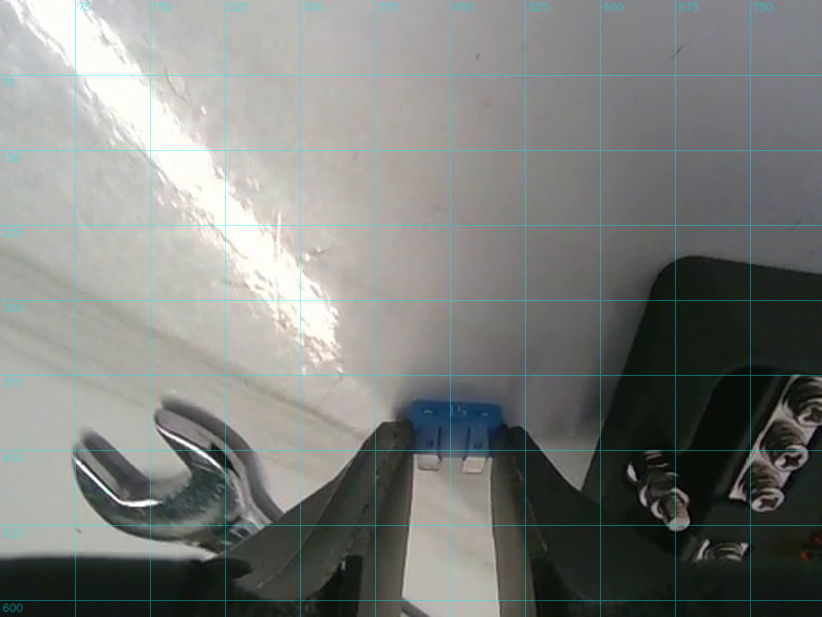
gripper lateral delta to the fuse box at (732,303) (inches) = right: 2.0
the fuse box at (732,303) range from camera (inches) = 4.6
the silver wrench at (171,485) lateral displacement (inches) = left: 2.3
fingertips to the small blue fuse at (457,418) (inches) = 0.3
